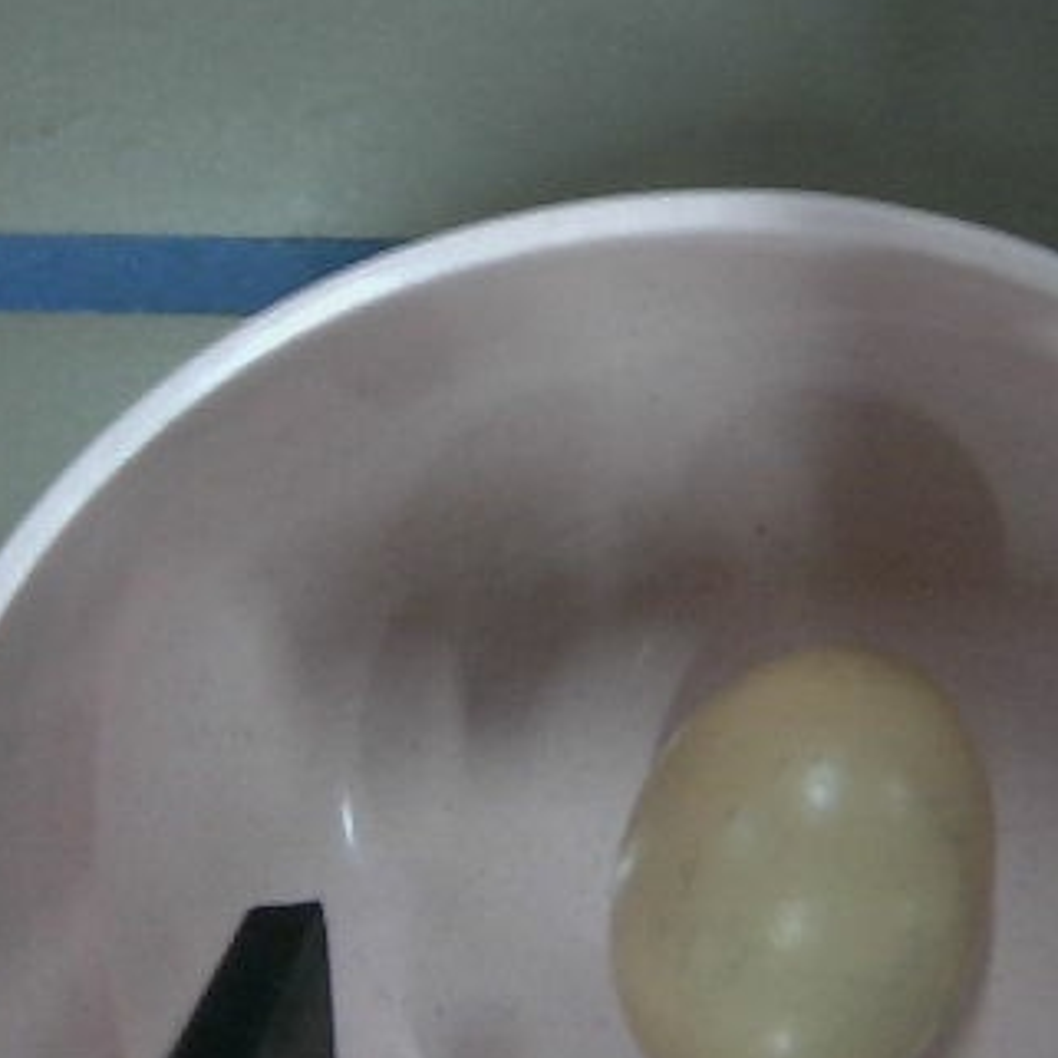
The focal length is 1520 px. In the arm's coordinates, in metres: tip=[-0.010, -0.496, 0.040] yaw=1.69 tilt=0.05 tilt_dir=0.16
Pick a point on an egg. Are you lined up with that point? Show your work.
Egg: at (809, 848)
Going straight down, the gripper lands at: (766, 920)
Error right in the picture ≈ 0.005 m
Error up in the picture ≈ 0.007 m
Picture right, in the arm's axes = (cos(yaw), sin(yaw)) = (cos(1.69), sin(1.69)) = (-0.119, 0.993)
Picture up, in the arm's axes = (-sin(yaw), cos(yaw)) = (-0.993, -0.119)
Move = error right · picture right + error up · picture up = 0.005 · (-0.119, 0.993) + 0.007 · (-0.993, -0.119) = (-0.008, 0.004) m
Target = tip + move = (-0.010, -0.496) + (-0.008, 0.004) = (-0.018, -0.492) m
Length of the move = √((-0.008)² + 0.004²) = 0.009 m
Lined up (within 0.02 m)? 0.009 < 0.02, so yes
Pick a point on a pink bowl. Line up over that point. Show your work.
Pink bowl: at (360, 621)
Going straight down, the gripper lands at: (766, 920)
Error right in the picture ≈ -0.047 m
Error up in the picture ≈ 0.026 m
Picture right, in the arm's axes = (cos(yaw), sin(yaw)) = (cos(1.69), sin(1.69)) = (-0.119, 0.993)
Picture up, in the arm's axes = (-sin(yaw), cos(yaw)) = (-0.993, -0.119)
Move = error right · picture right + error up · picture up = -0.047 · (-0.119, 0.993) + 0.026 · (-0.993, -0.119) = (-0.020, -0.050) m
Target = tip + move = (-0.010, -0.496) + (-0.020, -0.050) = (-0.030, -0.546) m
Length of the move = √((-0.020)² + (-0.050)²) = 0.054 m
Lined up before moving (within 0.02 m)? 0.054 ≥ 0.02, so no
